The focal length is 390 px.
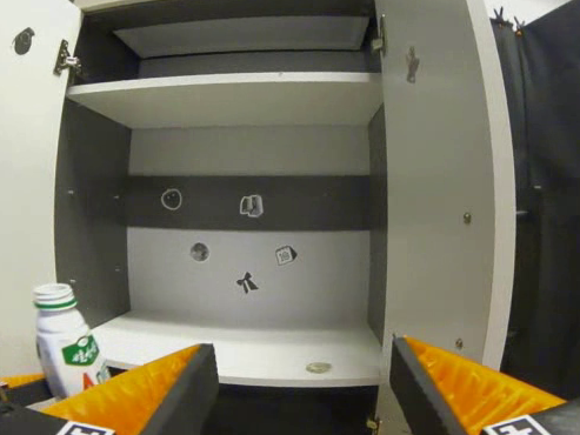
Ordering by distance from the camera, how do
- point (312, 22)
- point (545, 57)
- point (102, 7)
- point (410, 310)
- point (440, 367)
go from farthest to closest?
point (545, 57) → point (312, 22) → point (102, 7) → point (410, 310) → point (440, 367)

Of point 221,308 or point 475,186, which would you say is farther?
point 221,308

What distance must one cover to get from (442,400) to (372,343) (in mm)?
548

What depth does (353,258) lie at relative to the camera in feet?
2.494

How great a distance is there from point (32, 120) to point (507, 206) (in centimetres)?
52.6

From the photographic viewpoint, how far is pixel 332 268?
0.762m

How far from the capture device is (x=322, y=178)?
2.477 ft

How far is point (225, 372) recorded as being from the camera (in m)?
0.490

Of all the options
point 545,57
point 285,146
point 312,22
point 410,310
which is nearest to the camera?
point 410,310

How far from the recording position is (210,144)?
2.493 feet

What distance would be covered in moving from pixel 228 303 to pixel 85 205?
0.372m

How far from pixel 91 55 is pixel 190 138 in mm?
297

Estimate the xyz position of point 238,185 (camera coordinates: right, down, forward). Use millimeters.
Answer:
(-106, -74, 762)

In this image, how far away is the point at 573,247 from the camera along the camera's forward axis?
89.9 cm

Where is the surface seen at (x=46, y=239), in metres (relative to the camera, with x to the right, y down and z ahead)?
(-0.344, 0.045, 0.455)

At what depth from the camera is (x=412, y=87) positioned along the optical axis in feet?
1.074

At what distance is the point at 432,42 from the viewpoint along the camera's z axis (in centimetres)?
26.3

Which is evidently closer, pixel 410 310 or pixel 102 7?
pixel 410 310

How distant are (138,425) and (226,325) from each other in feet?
2.159

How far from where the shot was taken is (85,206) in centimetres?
58.1

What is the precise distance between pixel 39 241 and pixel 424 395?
0.510 m

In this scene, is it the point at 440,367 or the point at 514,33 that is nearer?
the point at 440,367

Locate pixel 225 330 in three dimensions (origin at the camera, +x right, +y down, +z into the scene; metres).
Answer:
(-0.122, 0.247, 0.682)
